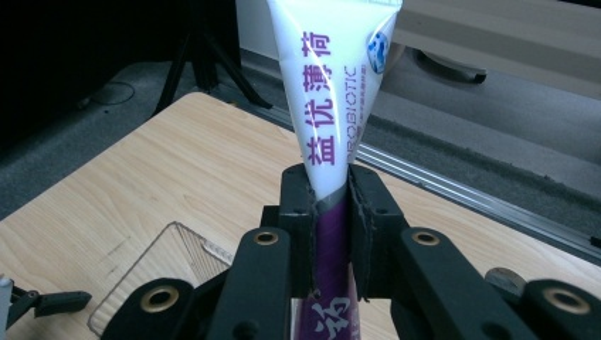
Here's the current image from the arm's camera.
Between the tube seen at (333, 92) and the point at (67, 140), the nearer to the camera turns out to be the tube seen at (333, 92).
Between the point at (211, 179) and the point at (87, 80), the nearer to the camera turns out to be the point at (211, 179).
Between the point at (567, 58) and the point at (88, 44), the nearer to the camera turns out to be the point at (567, 58).
